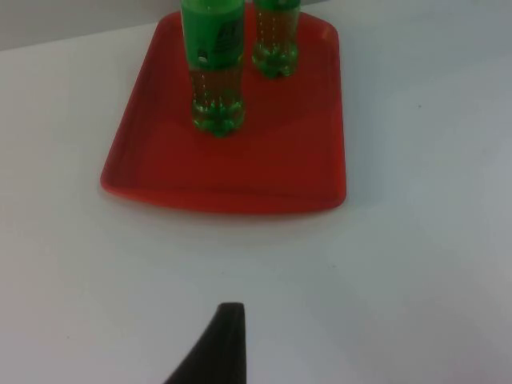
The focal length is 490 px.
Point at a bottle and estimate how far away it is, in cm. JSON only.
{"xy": [212, 22], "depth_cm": 45.1}
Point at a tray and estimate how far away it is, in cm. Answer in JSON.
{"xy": [282, 166], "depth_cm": 54.1}
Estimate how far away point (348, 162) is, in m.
0.551
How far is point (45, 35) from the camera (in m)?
0.677
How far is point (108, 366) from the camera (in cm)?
39.5
